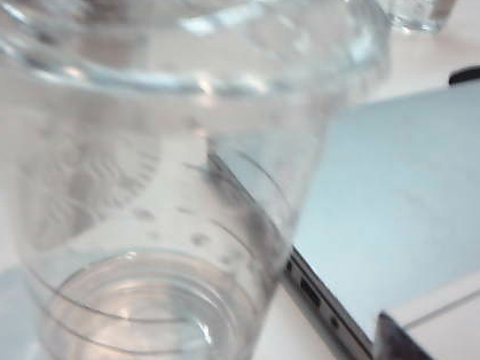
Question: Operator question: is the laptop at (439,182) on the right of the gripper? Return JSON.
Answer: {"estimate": true}

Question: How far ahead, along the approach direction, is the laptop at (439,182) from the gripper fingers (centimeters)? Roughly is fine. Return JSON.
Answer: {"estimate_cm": 16}

